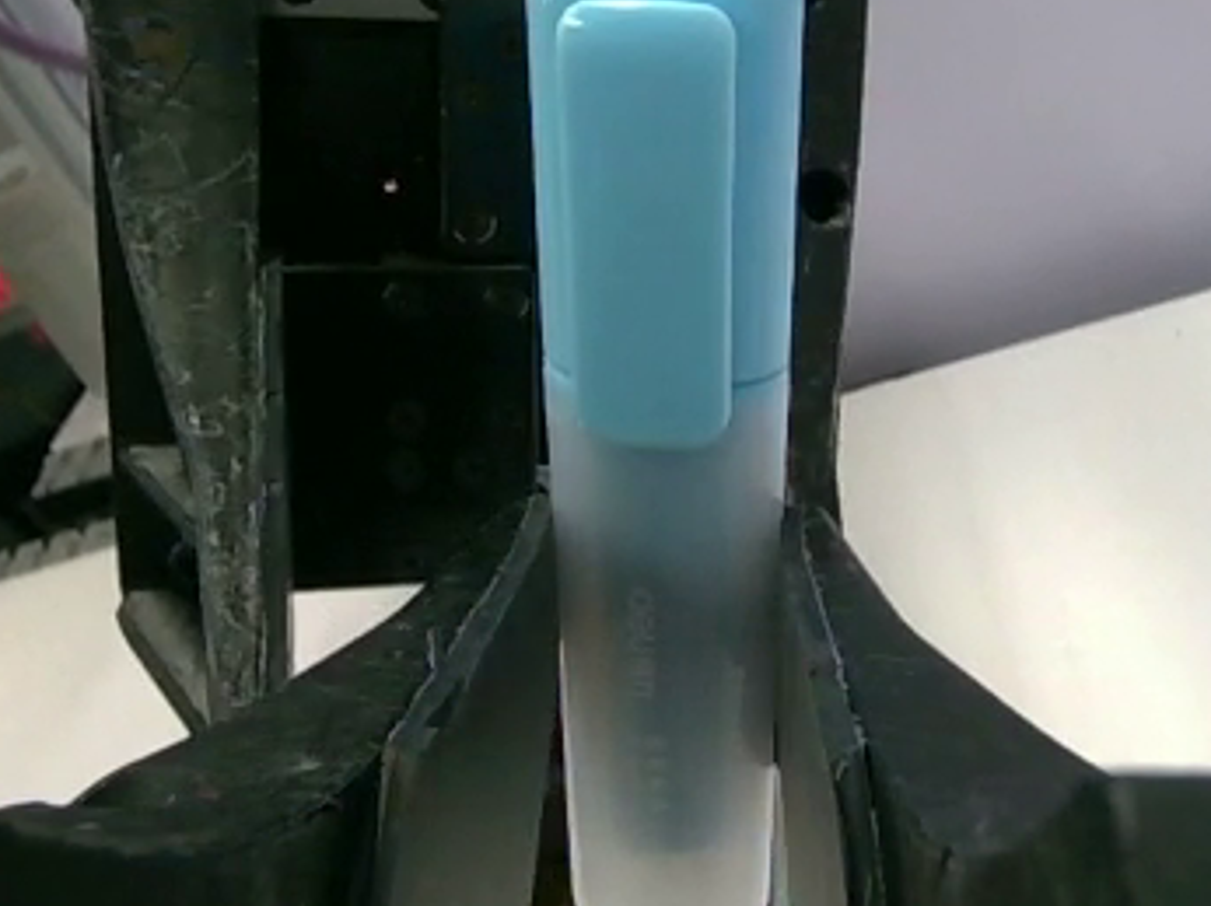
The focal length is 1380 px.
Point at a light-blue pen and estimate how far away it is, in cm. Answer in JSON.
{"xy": [663, 19], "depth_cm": 11.3}
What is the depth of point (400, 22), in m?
0.193
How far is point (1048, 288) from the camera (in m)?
0.818
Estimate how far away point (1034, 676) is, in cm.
59.8
